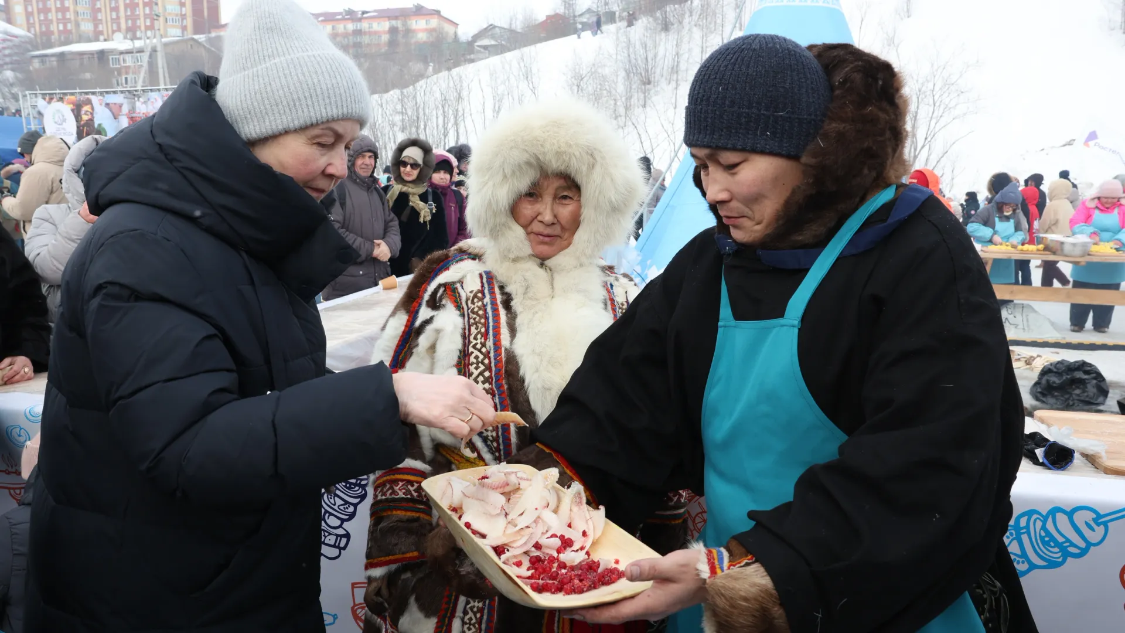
[request] Work out how far the fish fillet pile at pixel (534, 527) is from the camera's viewpoint. Report lengths in feet.
[reply] 4.3ft.
[request] Set the gripper width for the fish fillet pile at pixel (534, 527): how wide is it? Report lengths in feet.
[reply] 0.5ft.
[request] How far does the fish fillet pile at pixel (534, 527) extend at its longest? Report lengths in feet.
[reply] 0.9ft.
